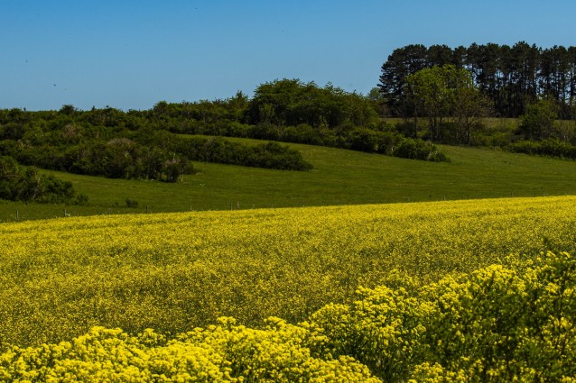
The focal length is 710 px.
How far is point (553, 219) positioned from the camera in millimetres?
39742

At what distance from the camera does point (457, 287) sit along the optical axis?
1410 centimetres

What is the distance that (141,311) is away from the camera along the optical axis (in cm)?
1959

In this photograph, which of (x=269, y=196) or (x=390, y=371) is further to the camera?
(x=269, y=196)

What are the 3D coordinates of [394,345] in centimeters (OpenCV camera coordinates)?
(208, 299, 1393)

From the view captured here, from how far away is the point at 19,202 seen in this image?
64.4 meters

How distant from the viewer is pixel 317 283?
73.4 ft

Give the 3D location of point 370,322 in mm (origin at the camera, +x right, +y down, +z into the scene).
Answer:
(1650, 2612, 14326)

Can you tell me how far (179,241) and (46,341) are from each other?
658 inches

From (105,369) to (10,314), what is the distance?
977 cm

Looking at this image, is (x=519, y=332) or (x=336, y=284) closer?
(x=519, y=332)

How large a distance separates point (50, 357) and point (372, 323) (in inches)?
242

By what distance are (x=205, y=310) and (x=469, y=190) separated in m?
64.0

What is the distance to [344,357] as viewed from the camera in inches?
459

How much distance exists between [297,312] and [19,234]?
24.8m

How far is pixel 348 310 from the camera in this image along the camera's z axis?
15124 millimetres

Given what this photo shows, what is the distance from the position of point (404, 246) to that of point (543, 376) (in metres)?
20.4

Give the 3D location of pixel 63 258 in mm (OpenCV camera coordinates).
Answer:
(-9238, 2748, 29626)

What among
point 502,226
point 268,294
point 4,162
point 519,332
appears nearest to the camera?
point 519,332

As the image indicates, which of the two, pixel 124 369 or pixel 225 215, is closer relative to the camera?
pixel 124 369

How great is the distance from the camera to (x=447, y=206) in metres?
55.7

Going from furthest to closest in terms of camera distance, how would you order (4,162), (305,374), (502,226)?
(4,162) > (502,226) > (305,374)

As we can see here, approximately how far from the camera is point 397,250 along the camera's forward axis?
94.6ft
